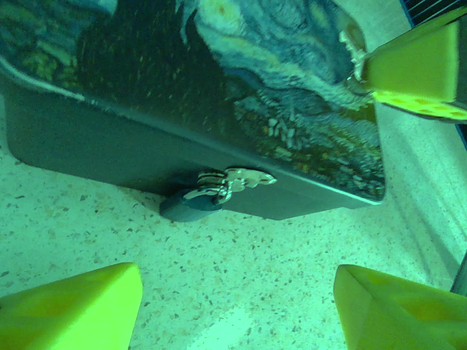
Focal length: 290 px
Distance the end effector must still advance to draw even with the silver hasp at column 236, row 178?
1.3in.

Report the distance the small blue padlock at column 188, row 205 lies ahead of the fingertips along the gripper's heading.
1.9in along the approach axis.

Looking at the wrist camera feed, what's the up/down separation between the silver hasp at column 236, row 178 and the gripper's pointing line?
Moving 0.8in up aligns it.

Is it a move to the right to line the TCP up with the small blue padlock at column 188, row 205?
No

